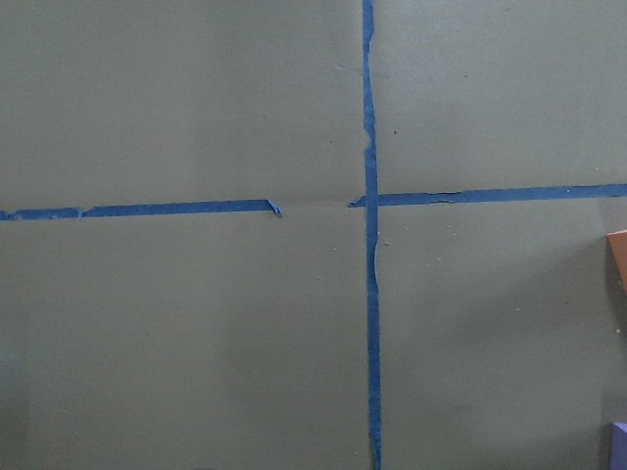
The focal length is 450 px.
In this image, the depth of the spot at column 142, row 120 is roughly 41cm.
The direct distance between the spot at column 314, row 114 and the spot at column 437, row 252 works out to 16cm.
Measured in 3D, the distance from the spot at column 136, row 42 to the spot at column 558, row 229 is 40cm.
The spot at column 558, row 229 has a depth from the camera of 36cm.
The spot at column 231, row 88 has a depth from the camera of 40cm.
